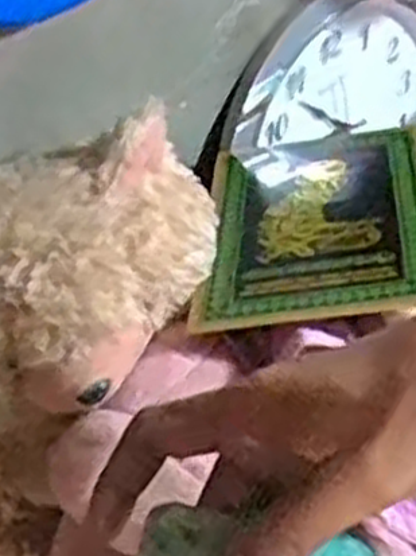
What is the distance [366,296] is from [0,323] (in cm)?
25.9

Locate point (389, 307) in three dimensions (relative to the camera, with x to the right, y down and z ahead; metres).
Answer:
(0.133, 0.022, 0.784)

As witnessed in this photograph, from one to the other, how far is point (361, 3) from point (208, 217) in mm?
383

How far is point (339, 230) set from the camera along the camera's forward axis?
0.86 m

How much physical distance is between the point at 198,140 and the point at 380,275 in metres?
0.28

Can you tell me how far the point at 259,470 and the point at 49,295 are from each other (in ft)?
1.35

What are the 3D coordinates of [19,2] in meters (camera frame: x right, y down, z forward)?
(-0.129, -0.189, 0.733)

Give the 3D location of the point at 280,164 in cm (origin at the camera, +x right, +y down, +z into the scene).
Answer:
(7.2, -11.1, 105.2)

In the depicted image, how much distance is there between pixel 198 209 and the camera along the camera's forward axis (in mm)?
845

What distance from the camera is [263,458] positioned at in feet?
1.19

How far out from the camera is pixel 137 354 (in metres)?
0.80

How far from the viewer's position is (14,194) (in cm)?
75.6

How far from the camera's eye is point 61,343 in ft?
2.50

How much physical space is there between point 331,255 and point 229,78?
243 millimetres

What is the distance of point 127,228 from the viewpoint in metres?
0.78

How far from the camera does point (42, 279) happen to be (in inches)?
29.48

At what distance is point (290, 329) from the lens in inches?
31.23

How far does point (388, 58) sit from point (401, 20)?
46 mm
